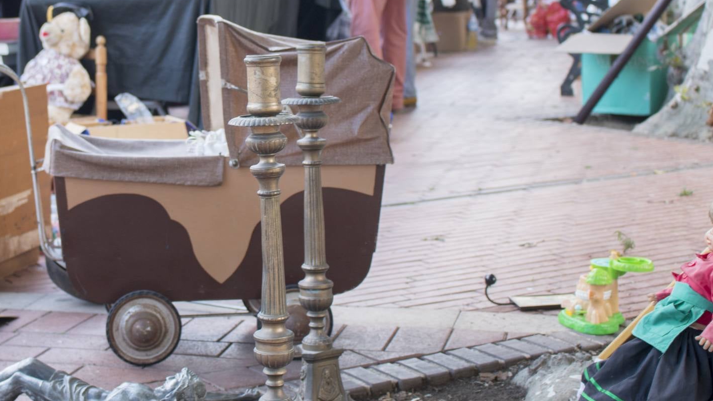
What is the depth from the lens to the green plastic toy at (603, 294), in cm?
354.3
